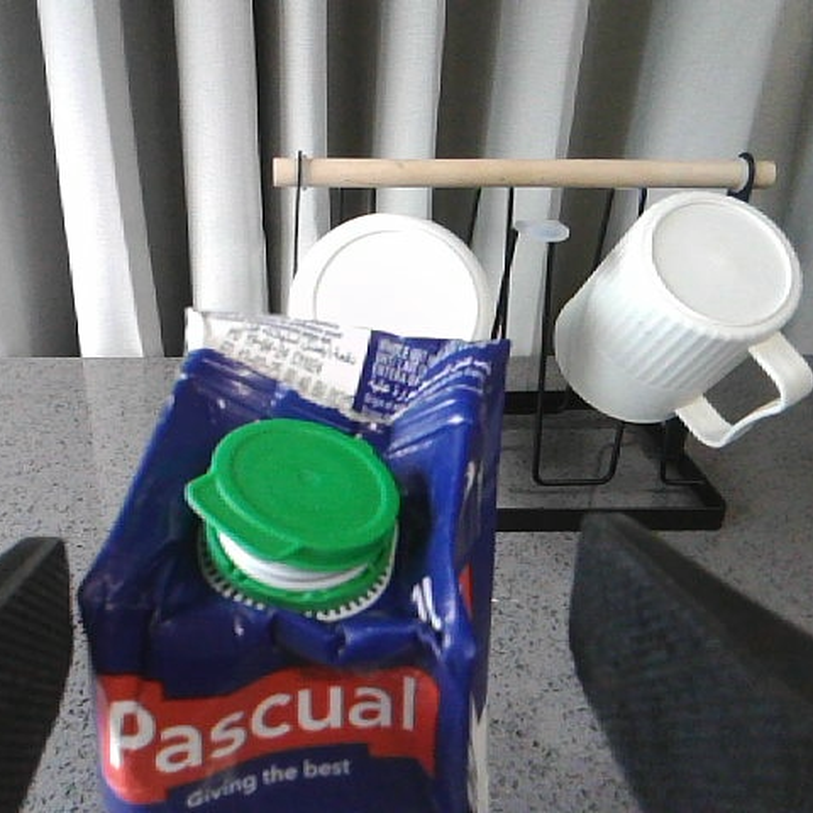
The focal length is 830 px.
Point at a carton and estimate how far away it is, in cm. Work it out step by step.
Position in the image: (309, 644)
Edge pixels: (95, 559), (491, 579)
Apparent size = √((491 − 95)² + (579 − 559)²) = 397 px
Real size ≈ 6.2 cm
Depth = focal length × real size / apparent size = 830 × 6.2 / 397 = 13.0 cm
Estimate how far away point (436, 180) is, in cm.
40.1
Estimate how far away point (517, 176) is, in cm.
40.3
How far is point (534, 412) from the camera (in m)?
0.525
